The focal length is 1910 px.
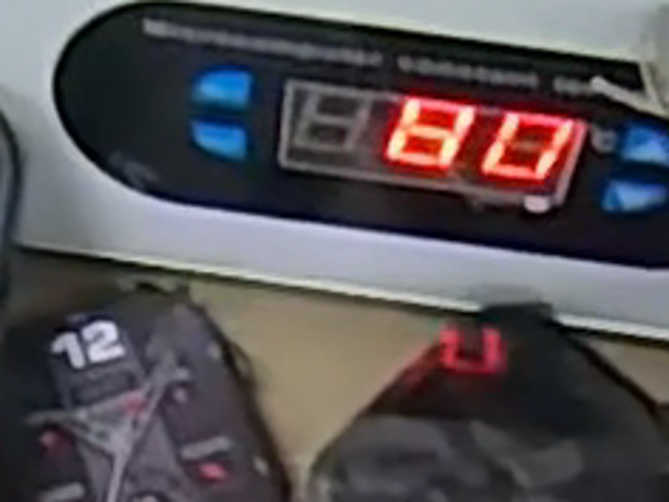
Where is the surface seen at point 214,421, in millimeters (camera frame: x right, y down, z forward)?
(-17, 24, 269)

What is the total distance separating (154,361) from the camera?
273 millimetres

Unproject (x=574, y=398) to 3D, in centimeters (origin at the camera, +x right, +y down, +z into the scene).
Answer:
(3.3, 2.0, 26.4)

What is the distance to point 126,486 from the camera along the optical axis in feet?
0.864

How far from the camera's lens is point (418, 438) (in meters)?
0.257

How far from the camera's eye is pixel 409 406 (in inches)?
10.22

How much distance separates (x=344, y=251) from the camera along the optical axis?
0.279 meters

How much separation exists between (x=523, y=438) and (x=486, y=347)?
0.015m

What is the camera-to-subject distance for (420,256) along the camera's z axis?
279 mm

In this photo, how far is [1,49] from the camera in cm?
24.1

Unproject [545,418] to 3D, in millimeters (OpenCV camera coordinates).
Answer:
(29, 23, 262)

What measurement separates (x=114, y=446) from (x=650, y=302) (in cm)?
8.0

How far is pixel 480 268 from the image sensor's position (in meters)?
0.279

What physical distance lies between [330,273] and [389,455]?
3.5 cm

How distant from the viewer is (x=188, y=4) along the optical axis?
0.228 metres
